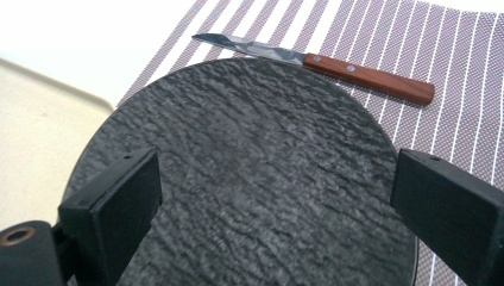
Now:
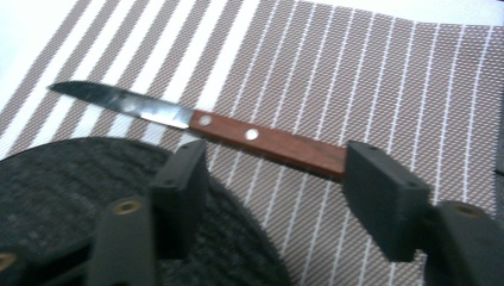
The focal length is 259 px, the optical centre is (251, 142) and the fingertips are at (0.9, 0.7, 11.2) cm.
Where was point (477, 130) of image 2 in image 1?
out of view
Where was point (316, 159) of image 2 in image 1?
[397, 85]
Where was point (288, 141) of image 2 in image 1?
[376, 73]
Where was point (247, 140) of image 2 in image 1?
[348, 71]
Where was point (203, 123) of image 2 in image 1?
[316, 60]
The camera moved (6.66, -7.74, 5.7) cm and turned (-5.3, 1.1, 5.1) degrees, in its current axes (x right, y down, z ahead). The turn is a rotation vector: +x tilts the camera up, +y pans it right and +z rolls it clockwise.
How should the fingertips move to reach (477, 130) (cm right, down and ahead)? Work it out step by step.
Same point in image 1: out of view, so can't triangulate
Depth by eye ≈ 13.7 cm
Right of the camera = (x - centre x) · depth / focal length = (477 - 251) · 13.7 / 259 = 12.0 cm
Down from the camera = (y - centre y) · depth / focal length = (130 - 142) · 13.7 / 259 = -0.6 cm
From the fingertips = (right, down, depth) - fingertips = (12.0, -0.6, 13.7) - (0.9, 0.7, 11.2) = (11.1, -1.3, 2.5) cm
Would the fingertips close on that exact spot? no
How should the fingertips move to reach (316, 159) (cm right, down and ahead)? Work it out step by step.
Same point in image 1: (397, 85)
Lens distortion: small
With the camera's turn undone = (397, 85) rotated by (5.3, -1.1, -5.1) degrees = (388, 47)
Disparity in y = 47 - 159 = -112 px
Pixels from centre = 47 - 142 = -95 px
Depth = (focal length · move down - pixels from centre · move ahead) / disparity = (259 · (-7.74) - (-95) · 5.7) / (-112) = (-2004.66 - (-541.5)) / (-112) = -1463.16 / (-112) = 13.1 cm
Right of the camera = (x - centre x) · depth / focal length = (316 - 251) · 13.1 / 259 = 3.3 cm
Down from the camera = (y - centre y) · depth / focal length = (159 - 142) · 13.1 / 259 = 0.9 cm
From the fingertips = (right, down, depth) - fingertips = (3.3, 0.9, 13.1) - (0.9, 0.7, 11.2) = (2.4, 0.2, 1.9) cm
Would the fingertips close on that exact spot? no
